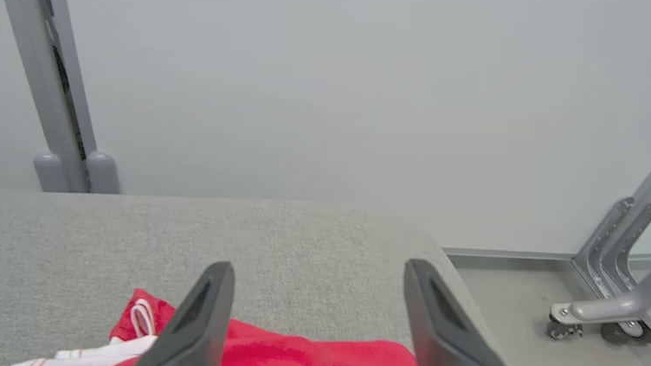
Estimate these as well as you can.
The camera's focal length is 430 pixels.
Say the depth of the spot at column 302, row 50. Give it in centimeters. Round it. 60 cm
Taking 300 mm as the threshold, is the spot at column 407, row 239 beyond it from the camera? yes
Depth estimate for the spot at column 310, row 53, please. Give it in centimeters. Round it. 60 cm
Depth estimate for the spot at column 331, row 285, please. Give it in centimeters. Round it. 33 cm
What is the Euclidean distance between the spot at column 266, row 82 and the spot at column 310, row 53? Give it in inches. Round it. 3 in
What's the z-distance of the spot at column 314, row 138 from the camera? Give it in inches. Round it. 27 in
